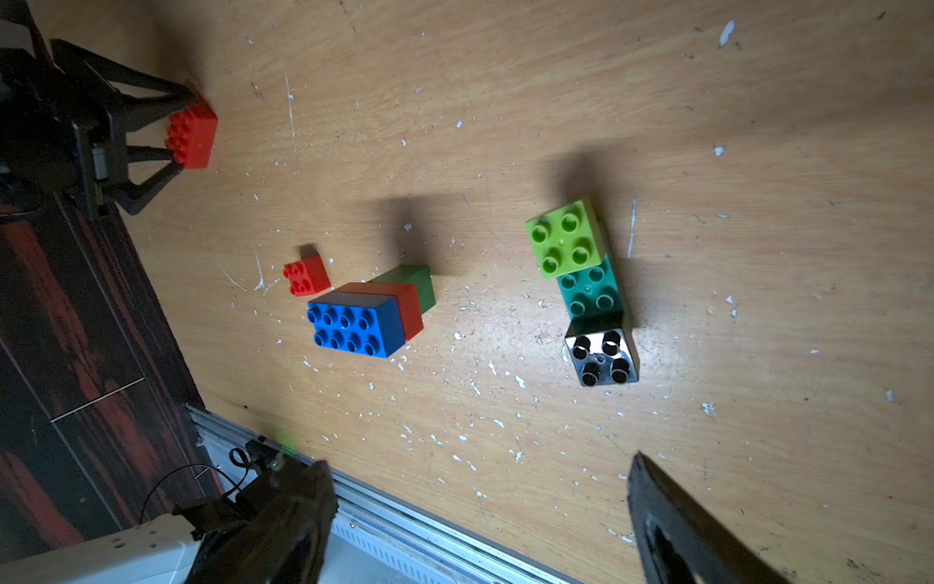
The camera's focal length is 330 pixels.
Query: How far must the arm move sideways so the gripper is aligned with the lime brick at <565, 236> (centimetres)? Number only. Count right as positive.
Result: 4.5
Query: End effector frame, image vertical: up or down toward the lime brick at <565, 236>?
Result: up
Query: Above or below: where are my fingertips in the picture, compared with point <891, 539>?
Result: above
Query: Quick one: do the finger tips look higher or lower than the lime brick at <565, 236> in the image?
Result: lower
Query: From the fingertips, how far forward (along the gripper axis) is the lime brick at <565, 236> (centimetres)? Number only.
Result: 9.5
